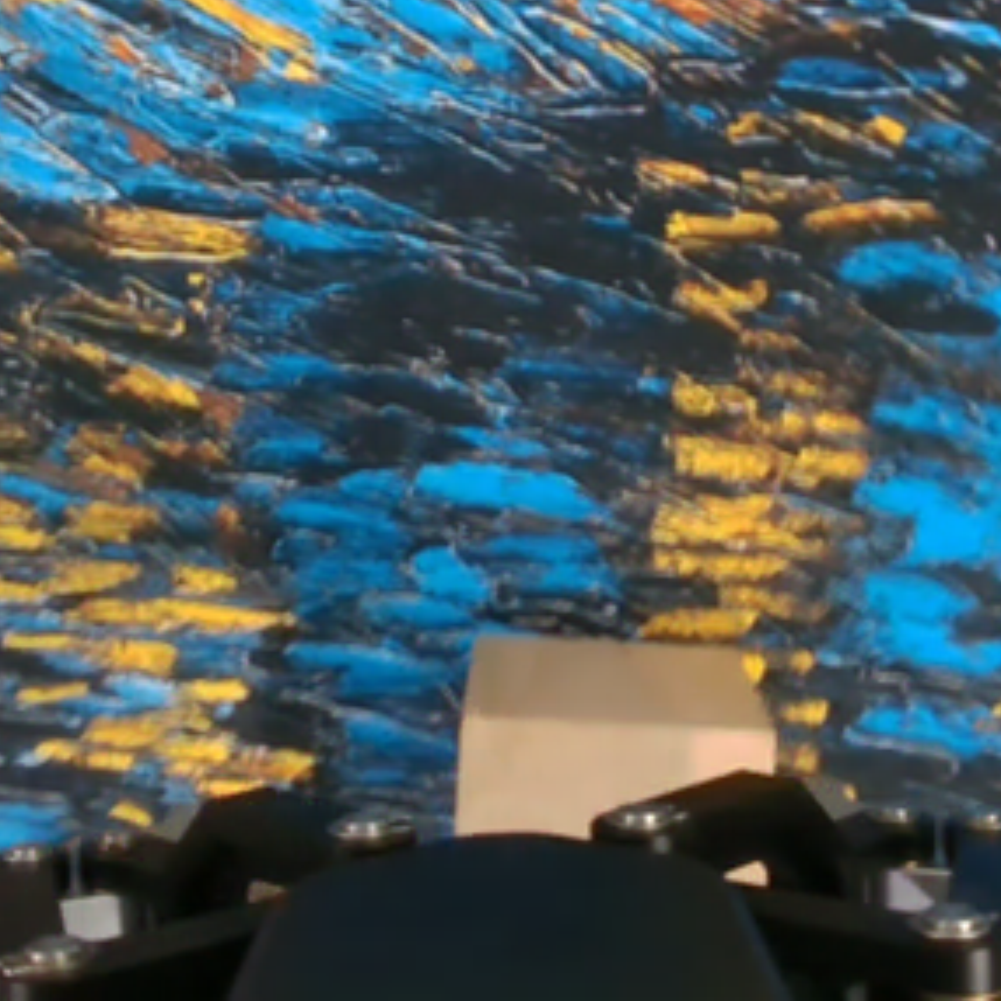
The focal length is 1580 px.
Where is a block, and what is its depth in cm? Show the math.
Pixel: (607, 722)
Opposite edges: (462, 733), (773, 744)
Span in pixels = sqrt((773 - 462)^2 + (744 - 733)^2) = 311 px
True span: about 5.7 cm
Distance = focal length * true span / span in pixels = 1580 * 5.7 / 311 = 29.0 cm
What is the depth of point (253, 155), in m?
0.339
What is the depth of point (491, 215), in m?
0.339
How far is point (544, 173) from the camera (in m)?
0.338
